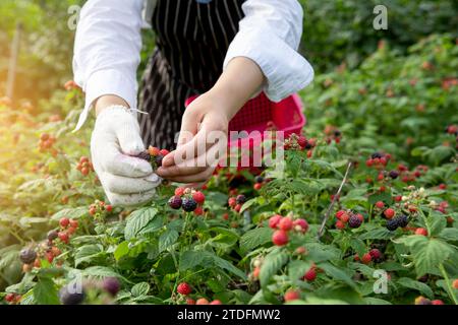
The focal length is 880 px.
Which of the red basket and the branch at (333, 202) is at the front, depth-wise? branch
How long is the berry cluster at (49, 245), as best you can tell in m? 0.11
